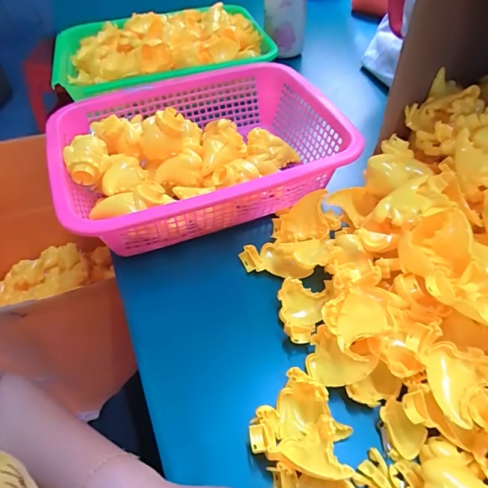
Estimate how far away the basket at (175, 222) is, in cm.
50.6
